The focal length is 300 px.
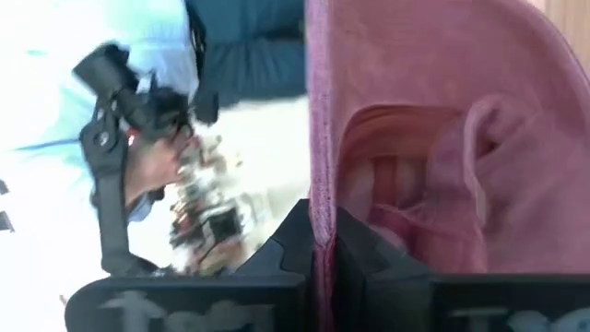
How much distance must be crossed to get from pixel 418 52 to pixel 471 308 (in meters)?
0.158

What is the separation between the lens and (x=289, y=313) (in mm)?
34

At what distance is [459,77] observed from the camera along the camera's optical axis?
0.166 meters

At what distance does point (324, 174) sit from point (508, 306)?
0.048 meters

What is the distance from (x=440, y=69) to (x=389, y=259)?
0.140 m

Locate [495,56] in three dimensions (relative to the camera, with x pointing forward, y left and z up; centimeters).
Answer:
(15.6, -10.7, 5.8)

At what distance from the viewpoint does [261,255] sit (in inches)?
2.61

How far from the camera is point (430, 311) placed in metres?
0.040

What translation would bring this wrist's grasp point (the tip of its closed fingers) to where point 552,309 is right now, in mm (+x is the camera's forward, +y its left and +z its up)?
(-74, -20, 2)

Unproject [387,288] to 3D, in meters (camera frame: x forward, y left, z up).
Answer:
(0.053, -0.017, -0.022)

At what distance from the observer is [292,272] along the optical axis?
0.194ft

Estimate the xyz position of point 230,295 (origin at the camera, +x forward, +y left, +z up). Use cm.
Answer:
(3.4, 0.7, -1.5)

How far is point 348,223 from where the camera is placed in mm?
84

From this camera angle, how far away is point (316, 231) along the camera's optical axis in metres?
0.079

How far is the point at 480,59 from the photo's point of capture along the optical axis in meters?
0.159

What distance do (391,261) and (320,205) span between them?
0.022 meters

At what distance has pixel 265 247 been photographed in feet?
0.230

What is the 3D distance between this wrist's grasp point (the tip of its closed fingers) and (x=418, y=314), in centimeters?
6.7

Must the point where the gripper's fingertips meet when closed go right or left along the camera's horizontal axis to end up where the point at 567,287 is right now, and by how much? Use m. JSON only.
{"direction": "right", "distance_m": 0.022}
